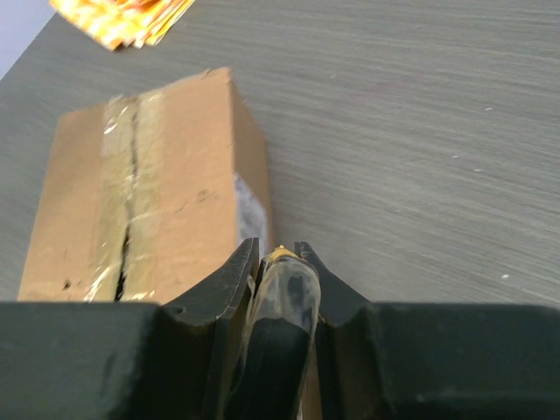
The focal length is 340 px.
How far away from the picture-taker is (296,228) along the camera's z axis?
0.314m

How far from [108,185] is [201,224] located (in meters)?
0.091

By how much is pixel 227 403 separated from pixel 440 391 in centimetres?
5.7

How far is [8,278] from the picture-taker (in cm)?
38.0

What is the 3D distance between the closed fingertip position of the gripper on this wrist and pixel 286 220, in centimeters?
17.0

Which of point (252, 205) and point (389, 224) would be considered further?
point (389, 224)

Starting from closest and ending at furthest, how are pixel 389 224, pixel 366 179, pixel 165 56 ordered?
1. pixel 389 224
2. pixel 366 179
3. pixel 165 56

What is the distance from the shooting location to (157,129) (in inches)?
10.30

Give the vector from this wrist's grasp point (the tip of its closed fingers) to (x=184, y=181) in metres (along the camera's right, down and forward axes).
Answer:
(-0.064, -0.037, 0.087)

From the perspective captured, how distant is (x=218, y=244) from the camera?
210 millimetres

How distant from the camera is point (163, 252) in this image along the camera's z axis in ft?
0.719

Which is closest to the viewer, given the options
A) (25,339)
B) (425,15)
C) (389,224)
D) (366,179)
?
(25,339)

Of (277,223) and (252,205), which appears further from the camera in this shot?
(277,223)

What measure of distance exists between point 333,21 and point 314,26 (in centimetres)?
2.3

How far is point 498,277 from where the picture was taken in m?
0.256

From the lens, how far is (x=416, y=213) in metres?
0.291

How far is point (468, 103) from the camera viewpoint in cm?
31.7

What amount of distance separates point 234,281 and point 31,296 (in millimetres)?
214

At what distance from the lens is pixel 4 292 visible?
37.3 cm

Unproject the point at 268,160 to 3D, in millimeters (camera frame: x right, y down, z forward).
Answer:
(-13, -50, 350)

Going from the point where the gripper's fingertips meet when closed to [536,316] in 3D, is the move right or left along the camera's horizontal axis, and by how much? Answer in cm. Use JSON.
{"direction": "right", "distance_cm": 2.8}

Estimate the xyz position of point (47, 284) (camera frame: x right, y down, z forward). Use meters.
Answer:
(-0.161, 0.052, 0.234)

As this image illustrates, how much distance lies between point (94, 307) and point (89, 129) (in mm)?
295

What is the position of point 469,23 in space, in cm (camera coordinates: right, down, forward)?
(19.5, -19.3, 35.1)

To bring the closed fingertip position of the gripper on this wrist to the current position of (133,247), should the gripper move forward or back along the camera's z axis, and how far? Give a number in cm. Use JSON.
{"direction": "forward", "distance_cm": 7.8}

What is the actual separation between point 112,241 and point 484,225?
0.282m

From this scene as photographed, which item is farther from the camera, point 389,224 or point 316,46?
point 316,46
